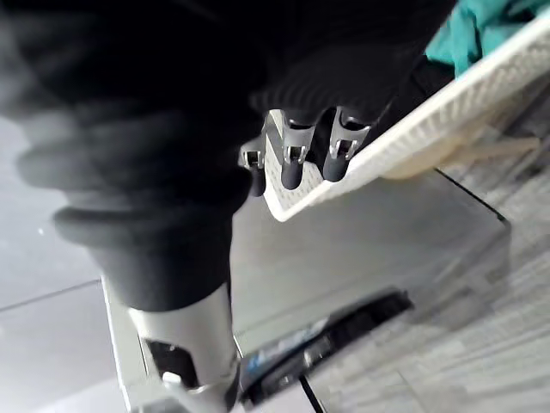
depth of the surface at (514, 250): 58.2cm
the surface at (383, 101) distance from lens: 8.8cm
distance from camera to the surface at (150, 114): 4.2cm
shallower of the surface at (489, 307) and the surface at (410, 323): the surface at (489, 307)
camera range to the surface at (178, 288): 5.8cm
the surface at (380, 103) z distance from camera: 8.8cm
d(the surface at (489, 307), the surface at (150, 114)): 88.2cm
